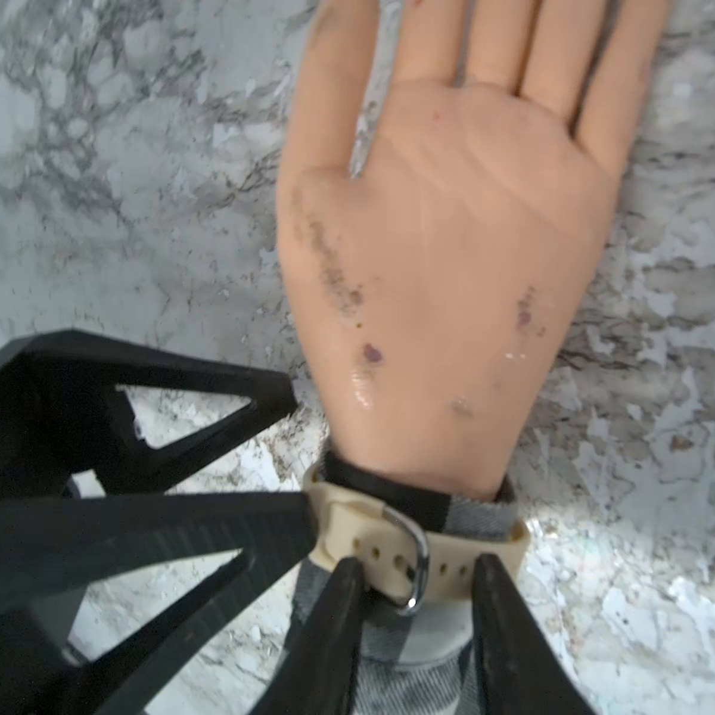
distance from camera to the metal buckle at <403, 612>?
The metal buckle at <403, 612> sits about 9 centimetres away.

